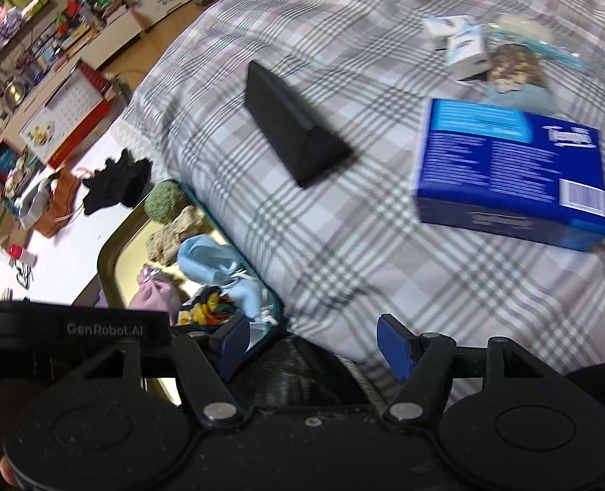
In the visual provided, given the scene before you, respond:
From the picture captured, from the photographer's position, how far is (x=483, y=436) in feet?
0.14

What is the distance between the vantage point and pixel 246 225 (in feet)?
1.10

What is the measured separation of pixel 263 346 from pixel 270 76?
0.29 meters

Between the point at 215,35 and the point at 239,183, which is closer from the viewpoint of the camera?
the point at 239,183

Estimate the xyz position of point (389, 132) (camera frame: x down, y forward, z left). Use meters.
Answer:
(-0.113, 0.297, -0.086)

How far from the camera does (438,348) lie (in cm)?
8.3

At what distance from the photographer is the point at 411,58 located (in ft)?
1.10

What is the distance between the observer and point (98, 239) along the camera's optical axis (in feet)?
1.74

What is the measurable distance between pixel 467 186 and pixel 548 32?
0.31 metres

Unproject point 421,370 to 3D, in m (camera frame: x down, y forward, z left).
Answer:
(0.032, 0.072, -0.030)

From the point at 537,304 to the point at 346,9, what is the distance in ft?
1.59

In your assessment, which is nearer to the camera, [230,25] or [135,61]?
[230,25]

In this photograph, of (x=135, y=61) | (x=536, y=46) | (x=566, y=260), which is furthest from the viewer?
(x=135, y=61)

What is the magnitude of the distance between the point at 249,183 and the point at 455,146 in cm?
21.9

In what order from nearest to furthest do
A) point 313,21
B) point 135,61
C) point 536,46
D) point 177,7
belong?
point 536,46
point 313,21
point 135,61
point 177,7

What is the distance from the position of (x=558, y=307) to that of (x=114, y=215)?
0.67m

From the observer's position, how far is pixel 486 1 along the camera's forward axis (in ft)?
1.16

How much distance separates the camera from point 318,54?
39.8 centimetres

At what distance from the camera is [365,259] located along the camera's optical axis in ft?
0.88

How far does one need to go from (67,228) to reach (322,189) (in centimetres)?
64.0

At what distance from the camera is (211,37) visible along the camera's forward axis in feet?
1.70

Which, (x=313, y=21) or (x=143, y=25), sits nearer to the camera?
(x=313, y=21)

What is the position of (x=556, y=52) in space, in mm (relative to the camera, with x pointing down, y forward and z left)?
(-240, 240, -312)
